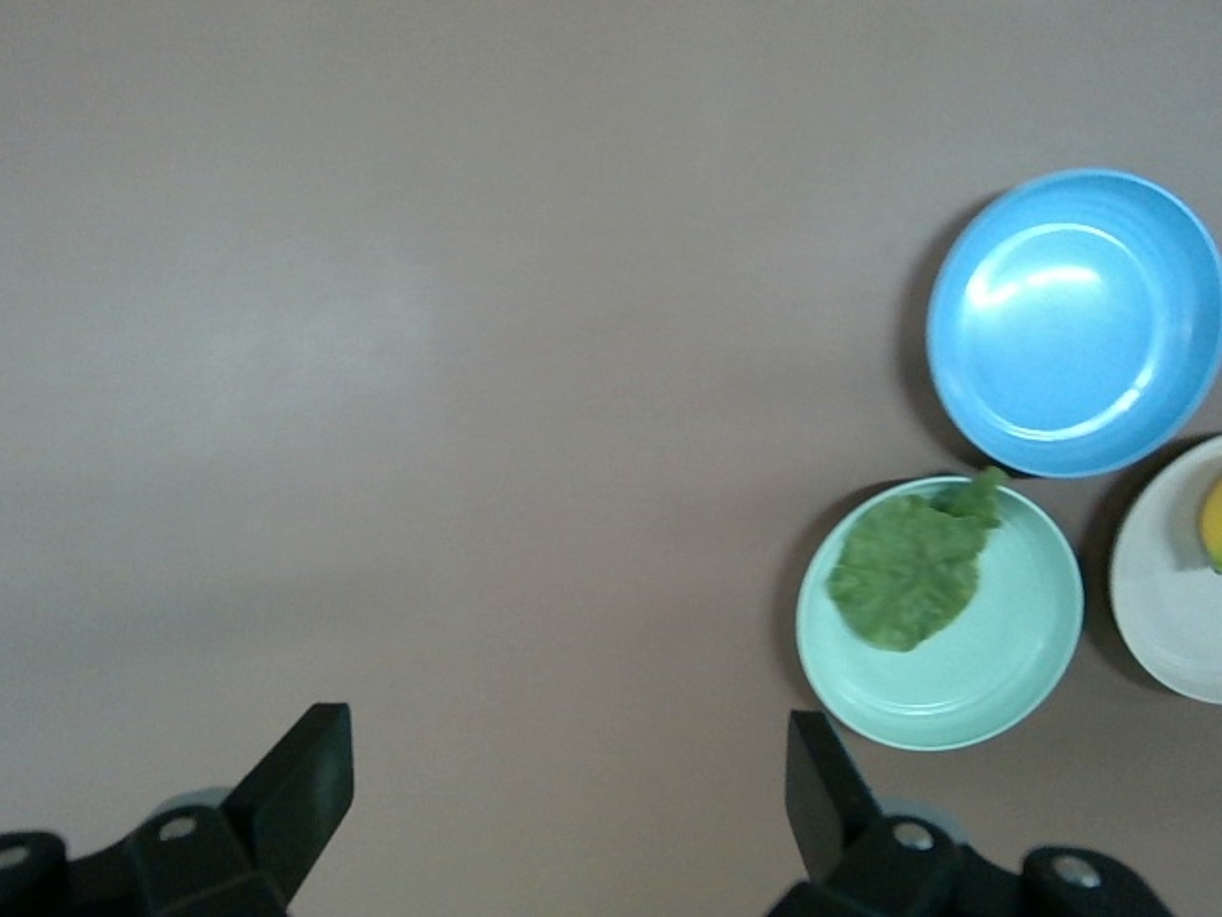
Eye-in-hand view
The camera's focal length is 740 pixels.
The breadth of the lettuce at column 905, row 574 is about 98 mm.
Relative to the camera, the lettuce at column 905, row 574 sits at a depth of 517 mm.
The camera is separated from the blue plate at column 1075, row 342 by 507 mm.
The estimated distance from the blue plate at column 1075, row 342 to the lettuce at column 905, row 574 is 198 mm.
